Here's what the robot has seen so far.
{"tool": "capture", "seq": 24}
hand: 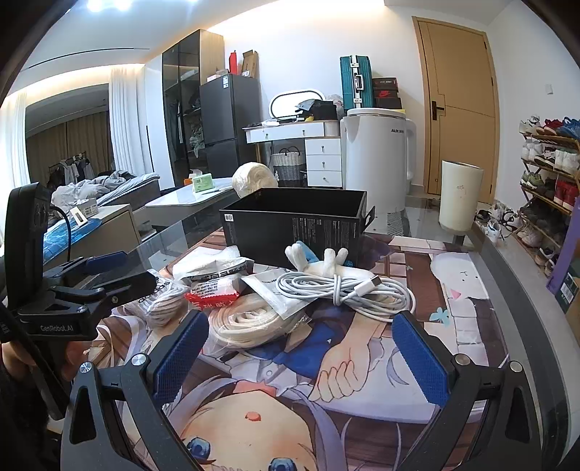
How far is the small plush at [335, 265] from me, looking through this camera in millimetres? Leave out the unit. 226
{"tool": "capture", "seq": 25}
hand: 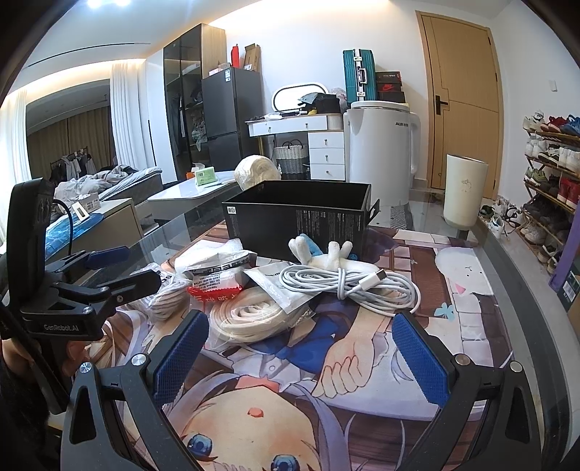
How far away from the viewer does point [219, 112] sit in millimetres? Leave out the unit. 2015
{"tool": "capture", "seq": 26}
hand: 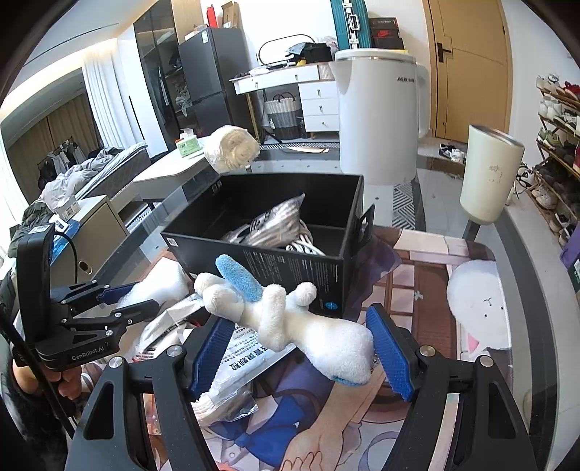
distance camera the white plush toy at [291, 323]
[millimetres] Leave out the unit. 104
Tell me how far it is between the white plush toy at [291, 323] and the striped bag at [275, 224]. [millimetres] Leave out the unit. 117
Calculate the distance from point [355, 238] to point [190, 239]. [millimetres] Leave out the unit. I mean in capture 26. 139
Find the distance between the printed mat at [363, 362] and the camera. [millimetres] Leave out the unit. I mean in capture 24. 156
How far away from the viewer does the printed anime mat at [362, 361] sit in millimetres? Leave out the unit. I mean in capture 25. 151
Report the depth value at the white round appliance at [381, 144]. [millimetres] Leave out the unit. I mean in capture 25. 388
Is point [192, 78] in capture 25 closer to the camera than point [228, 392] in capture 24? Nope.
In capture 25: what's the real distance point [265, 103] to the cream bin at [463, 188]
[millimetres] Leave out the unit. 2681
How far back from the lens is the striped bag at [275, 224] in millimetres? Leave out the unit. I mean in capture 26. 203
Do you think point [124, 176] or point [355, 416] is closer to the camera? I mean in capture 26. point [355, 416]
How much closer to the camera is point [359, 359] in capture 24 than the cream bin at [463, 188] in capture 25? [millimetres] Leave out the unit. 135
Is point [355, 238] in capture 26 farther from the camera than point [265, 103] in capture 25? Nope.
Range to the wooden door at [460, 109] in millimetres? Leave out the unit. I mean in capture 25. 1517
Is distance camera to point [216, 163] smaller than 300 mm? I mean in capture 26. Nope.
